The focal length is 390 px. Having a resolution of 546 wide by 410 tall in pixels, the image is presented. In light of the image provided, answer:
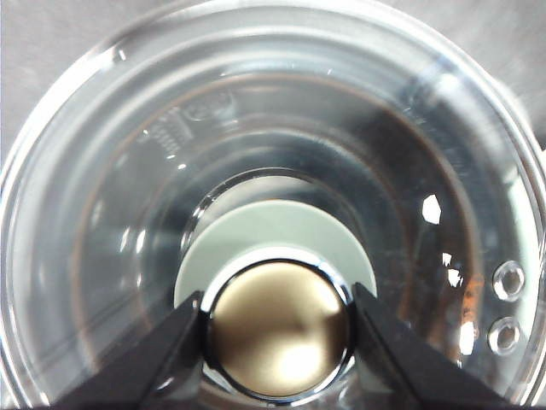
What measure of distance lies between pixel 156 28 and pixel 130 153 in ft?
0.21

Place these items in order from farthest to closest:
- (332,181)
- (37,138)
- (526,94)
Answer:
(526,94)
(332,181)
(37,138)

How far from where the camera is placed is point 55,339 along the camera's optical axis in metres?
0.18

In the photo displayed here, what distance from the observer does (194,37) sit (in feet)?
0.62

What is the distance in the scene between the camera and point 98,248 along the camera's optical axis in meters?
0.21

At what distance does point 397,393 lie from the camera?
0.231 ft

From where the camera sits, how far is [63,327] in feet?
0.61

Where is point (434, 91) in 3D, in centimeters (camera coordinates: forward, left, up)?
(18.5, -7.1, 5.3)

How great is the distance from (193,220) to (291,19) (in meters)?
0.15

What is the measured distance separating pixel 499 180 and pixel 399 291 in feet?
0.35

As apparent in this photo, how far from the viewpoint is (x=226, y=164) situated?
27.1 cm

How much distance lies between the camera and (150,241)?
251 mm

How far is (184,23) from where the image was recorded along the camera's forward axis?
18.6cm

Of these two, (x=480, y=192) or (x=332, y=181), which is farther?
(x=332, y=181)

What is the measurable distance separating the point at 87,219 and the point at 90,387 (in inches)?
5.95

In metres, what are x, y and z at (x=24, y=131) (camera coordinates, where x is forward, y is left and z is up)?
(0.164, 0.109, 0.031)

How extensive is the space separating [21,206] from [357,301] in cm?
14.7

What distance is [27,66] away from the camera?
1.079ft

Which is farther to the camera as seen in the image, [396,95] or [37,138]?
[396,95]

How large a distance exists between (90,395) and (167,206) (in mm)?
197

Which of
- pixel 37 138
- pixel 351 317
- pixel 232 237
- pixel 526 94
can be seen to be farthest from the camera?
pixel 526 94

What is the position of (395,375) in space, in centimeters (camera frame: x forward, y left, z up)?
(7.3, -2.1, -3.2)

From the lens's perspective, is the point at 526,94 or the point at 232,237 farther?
the point at 526,94
